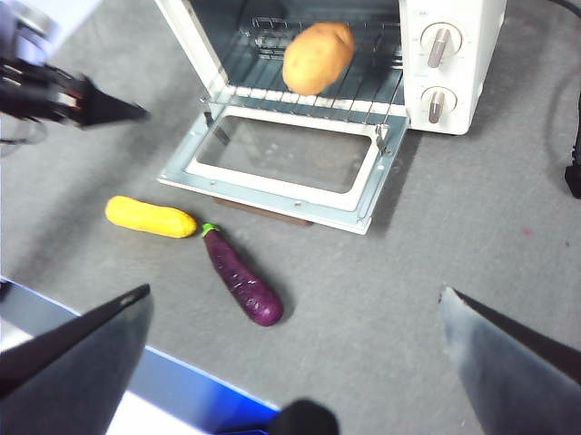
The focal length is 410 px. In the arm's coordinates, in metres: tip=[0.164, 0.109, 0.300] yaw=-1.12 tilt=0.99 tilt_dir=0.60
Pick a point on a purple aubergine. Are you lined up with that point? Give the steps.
Purple aubergine: at (241, 277)
Going straight down, the gripper lands at: (363, 425)
Error right in the image ~ -0.116 m
Error up in the image ~ 0.139 m
Image right, in the arm's axes = (cos(yaw), sin(yaw)) = (cos(-1.12), sin(-1.12)) = (0.436, -0.900)
Image up, in the arm's axes = (-sin(yaw), cos(yaw)) = (0.900, 0.436)
Move = error right * image right + error up * image up = -0.116 * (0.436, -0.900) + 0.139 * (0.900, 0.436) = (0.075, 0.165) m
New position = tip + move = (0.164, 0.109) + (0.075, 0.165) = (0.239, 0.274) m
Length of the move = sqrt(0.075**2 + 0.165**2) = 0.181 m
Lined up (within 0.02 m)? 0.181 >= 0.02, so no
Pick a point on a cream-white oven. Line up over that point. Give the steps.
Cream-white oven: at (467, 91)
Going straight down, the gripper lands at: (363, 425)
Error right in the image ~ 0.137 m
Error up in the image ~ 0.288 m
Image right, in the arm's axes = (cos(yaw), sin(yaw)) = (cos(-1.12), sin(-1.12)) = (0.436, -0.900)
Image up, in the arm's axes = (-sin(yaw), cos(yaw)) = (0.900, 0.436)
Move = error right * image right + error up * image up = 0.137 * (0.436, -0.900) + 0.288 * (0.900, 0.436) = (0.319, 0.002) m
New position = tip + move = (0.164, 0.109) + (0.319, 0.002) = (0.483, 0.111) m
Length of the move = sqrt(0.319**2 + 0.002**2) = 0.319 m
Lined up before the move (within 0.02 m)? 0.319 >= 0.02, so no
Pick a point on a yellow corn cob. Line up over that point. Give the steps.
Yellow corn cob: at (150, 218)
Going straight down, the gripper lands at: (363, 425)
Error right in the image ~ -0.249 m
Error up in the image ~ 0.237 m
Image right, in the arm's axes = (cos(yaw), sin(yaw)) = (cos(-1.12), sin(-1.12)) = (0.436, -0.900)
Image up, in the arm's axes = (-sin(yaw), cos(yaw)) = (0.900, 0.436)
Move = error right * image right + error up * image up = -0.249 * (0.436, -0.900) + 0.237 * (0.900, 0.436) = (0.105, 0.327) m
New position = tip + move = (0.164, 0.109) + (0.105, 0.327) = (0.269, 0.436) m
Length of the move = sqrt(0.105**2 + 0.327**2) = 0.343 m
Lined up before the move (within 0.02 m)? 0.343 >= 0.02, so no
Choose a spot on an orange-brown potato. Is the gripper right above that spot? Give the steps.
Orange-brown potato: at (318, 58)
Going straight down, the gripper lands at: (363, 425)
Error right in the image ~ -0.010 m
Error up in the image ~ 0.334 m
Image right, in the arm's axes = (cos(yaw), sin(yaw)) = (cos(-1.12), sin(-1.12)) = (0.436, -0.900)
Image up, in the arm's axes = (-sin(yaw), cos(yaw)) = (0.900, 0.436)
Move = error right * image right + error up * image up = -0.010 * (0.436, -0.900) + 0.334 * (0.900, 0.436) = (0.296, 0.155) m
New position = tip + move = (0.164, 0.109) + (0.296, 0.155) = (0.460, 0.264) m
Length of the move = sqrt(0.296**2 + 0.155**2) = 0.334 m
Lined up (within 0.02 m)? 0.334 >= 0.02, so no
